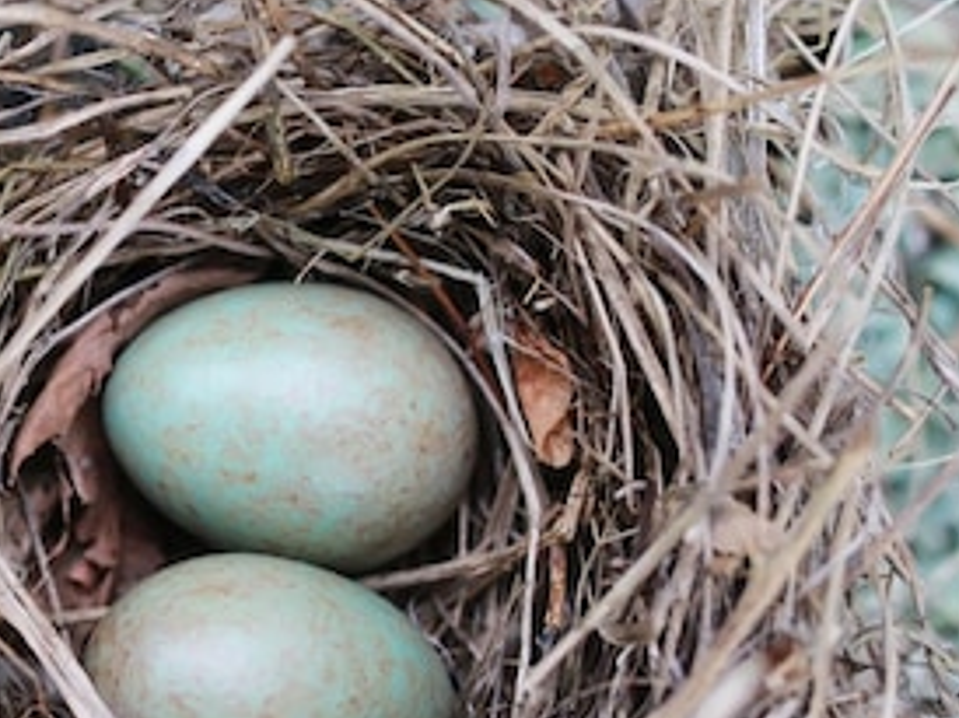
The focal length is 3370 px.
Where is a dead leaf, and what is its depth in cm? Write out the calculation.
Position in the image: (82, 450)
Edge pixels: (61, 600), (155, 281)
Span in pixels = √((155 - 61)² + (600 - 281)²) = 333 px
Real span ≈ 2.8 cm
Depth = focal length × real span / span in pixels = 3370 × 2.8 / 333 = 28.3 cm
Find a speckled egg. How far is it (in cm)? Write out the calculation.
Position in the image: (295, 422)
Edge pixels: (106, 390), (474, 453)
Span in pixels = √((474 - 106)² + (453 - 390)²) = 373 px
Real span ≈ 3.0 cm
Depth = focal length × real span / span in pixels = 3370 × 3.0 / 373 = 27.1 cm
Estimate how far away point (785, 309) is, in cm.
25.2
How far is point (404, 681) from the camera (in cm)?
26.6
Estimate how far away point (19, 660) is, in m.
0.266
